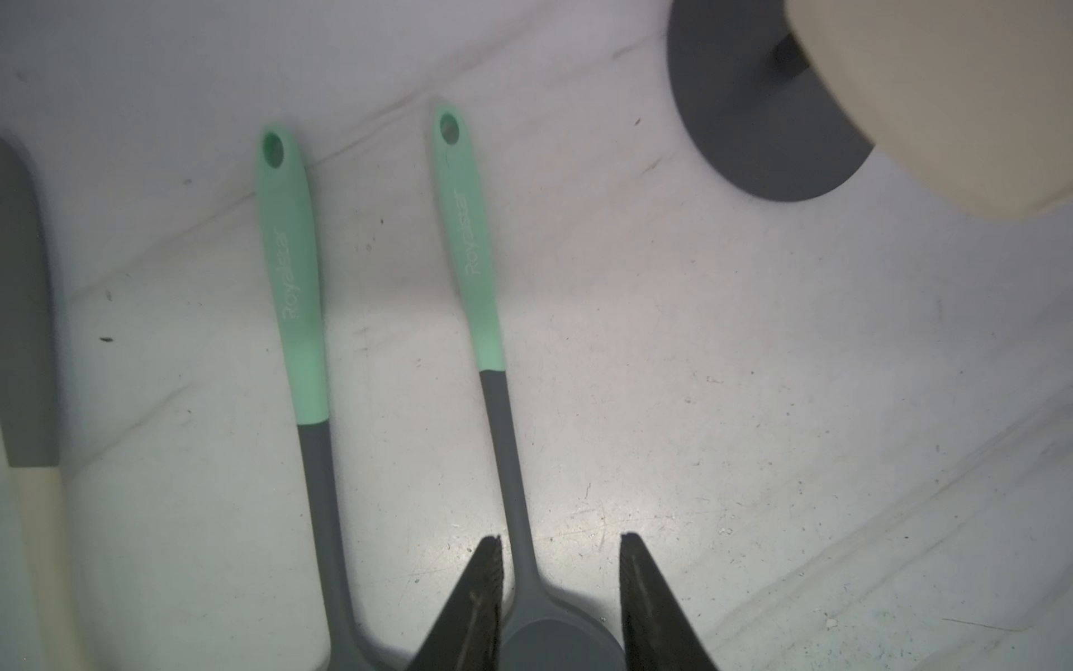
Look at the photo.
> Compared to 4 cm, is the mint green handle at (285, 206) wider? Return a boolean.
false
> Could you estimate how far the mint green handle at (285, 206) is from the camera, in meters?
In this image, the depth of the mint green handle at (285, 206) is roughly 0.151 m.
